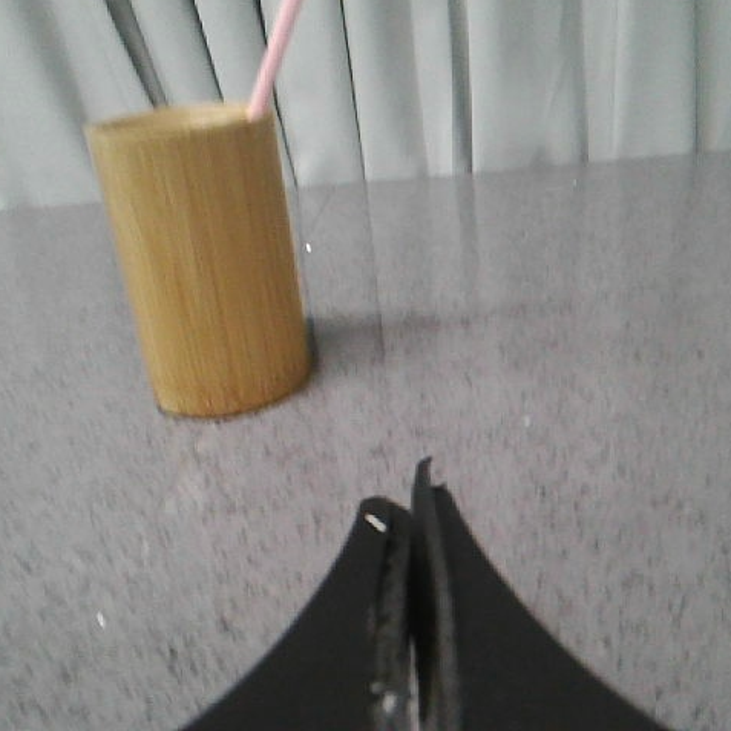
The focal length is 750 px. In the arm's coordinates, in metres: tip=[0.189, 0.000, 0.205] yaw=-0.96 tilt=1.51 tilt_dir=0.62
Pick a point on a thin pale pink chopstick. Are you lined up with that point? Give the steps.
Thin pale pink chopstick: at (278, 45)
Spot straight below the gripper: below the image
Error right in the image: about -0.046 m
Error up in the image: about 0.259 m
Image right, in the arm's axes = (cos(yaw), sin(yaw)) = (cos(-0.96), sin(-0.96)) = (0.574, -0.819)
Image up, in the arm's axes = (-sin(yaw), cos(yaw)) = (0.819, 0.574)
Move = error right * image right + error up * image up = -0.046 * (0.574, -0.819) + 0.259 * (0.819, 0.574) = (0.186, 0.186) m
New position = tip + move = (0.189, 0.000) + (0.186, 0.186) = (0.375, 0.186) m
Distance to move = sqrt(0.186^2 + 0.186^2) = 0.263 m
Lined up (within 0.02 m)? 0.263 >= 0.02, so no
